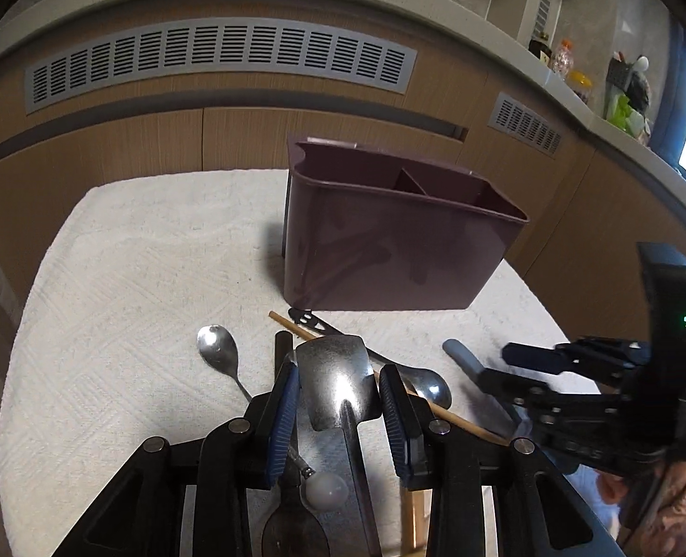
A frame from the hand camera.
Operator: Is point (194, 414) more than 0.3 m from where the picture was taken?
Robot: no
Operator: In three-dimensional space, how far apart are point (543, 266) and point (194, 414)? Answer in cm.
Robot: roughly 91.0 cm
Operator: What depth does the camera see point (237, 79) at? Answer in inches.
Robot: roughly 11.7 in
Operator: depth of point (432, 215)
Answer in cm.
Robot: roughly 17.4 cm
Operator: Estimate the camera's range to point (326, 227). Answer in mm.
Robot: roughly 170 mm
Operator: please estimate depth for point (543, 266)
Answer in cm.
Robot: roughly 72.0 cm
